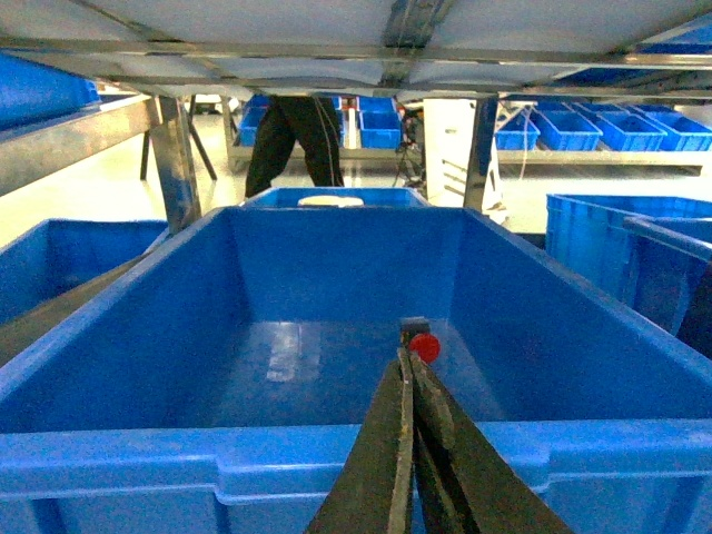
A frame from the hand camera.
<question>For this image, determine the depth of point <118, 325>.</question>
<answer>0.290 m</answer>
<question>Estimate the distance from the camera to point <31, 467>.</question>
<answer>0.155 m</answer>
<question>Find the distance between point <15, 385> and the camera.</question>
<answer>0.198 m</answer>
<question>Of point <597, 454> and point <28, 238>, which has the smaller depth?</question>
<answer>point <597, 454></answer>
<question>How much further from the camera does point <671, 338> appear to be than point <569, 467>?</question>
<answer>0.084 m</answer>
<question>Point <28, 238> from point <597, 454>, distance?</question>
<answer>1.263 m</answer>
